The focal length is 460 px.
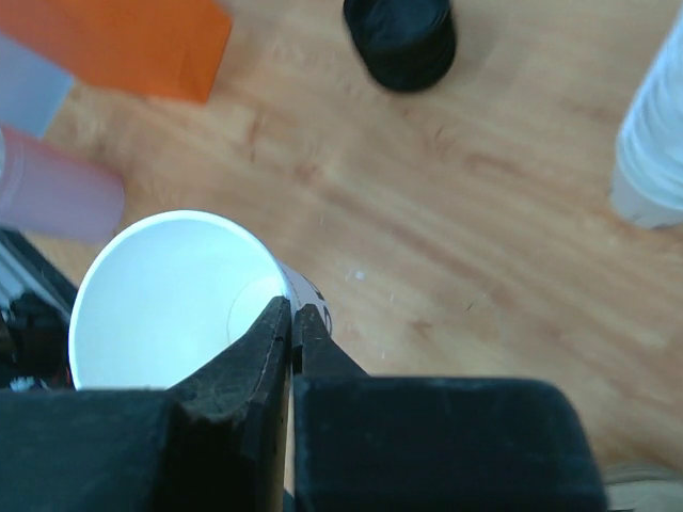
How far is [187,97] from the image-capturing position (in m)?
0.534

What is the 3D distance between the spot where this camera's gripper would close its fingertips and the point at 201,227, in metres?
0.046

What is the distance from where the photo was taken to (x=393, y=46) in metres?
0.385

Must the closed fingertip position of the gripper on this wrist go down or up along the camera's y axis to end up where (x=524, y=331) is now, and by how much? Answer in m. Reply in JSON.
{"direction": "down", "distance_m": 0.046}

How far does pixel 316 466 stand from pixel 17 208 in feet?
1.756

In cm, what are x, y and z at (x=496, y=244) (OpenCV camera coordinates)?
(13.7, -1.0, 41.5)

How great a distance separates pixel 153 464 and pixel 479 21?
0.509 m

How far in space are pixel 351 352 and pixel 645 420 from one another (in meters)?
0.237

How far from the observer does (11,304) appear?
0.558m

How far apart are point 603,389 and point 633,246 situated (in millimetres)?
117

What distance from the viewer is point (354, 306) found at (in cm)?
44.6

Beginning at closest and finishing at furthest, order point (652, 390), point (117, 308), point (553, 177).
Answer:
point (117, 308)
point (652, 390)
point (553, 177)

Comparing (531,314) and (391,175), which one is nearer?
(531,314)

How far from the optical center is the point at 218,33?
1.763 feet

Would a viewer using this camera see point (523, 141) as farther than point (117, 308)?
Yes

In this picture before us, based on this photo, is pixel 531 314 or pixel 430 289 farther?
pixel 430 289

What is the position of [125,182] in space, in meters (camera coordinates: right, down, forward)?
(-0.276, -0.093, 0.567)

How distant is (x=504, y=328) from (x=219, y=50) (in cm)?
44.9

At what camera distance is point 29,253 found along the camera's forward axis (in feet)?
1.993

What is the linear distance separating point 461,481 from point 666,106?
262 millimetres

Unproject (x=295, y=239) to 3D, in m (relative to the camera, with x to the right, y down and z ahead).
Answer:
(-0.049, -0.017, 0.479)

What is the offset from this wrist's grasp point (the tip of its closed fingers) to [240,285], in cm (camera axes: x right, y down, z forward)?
(-2.9, -0.4, 5.3)

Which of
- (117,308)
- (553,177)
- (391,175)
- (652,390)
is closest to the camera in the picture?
(117,308)

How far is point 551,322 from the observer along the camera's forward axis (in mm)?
392

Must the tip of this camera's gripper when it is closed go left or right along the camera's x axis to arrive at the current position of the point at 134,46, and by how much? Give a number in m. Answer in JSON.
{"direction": "left", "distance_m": 0.189}

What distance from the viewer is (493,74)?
0.441 meters

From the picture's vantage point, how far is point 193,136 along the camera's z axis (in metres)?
0.544
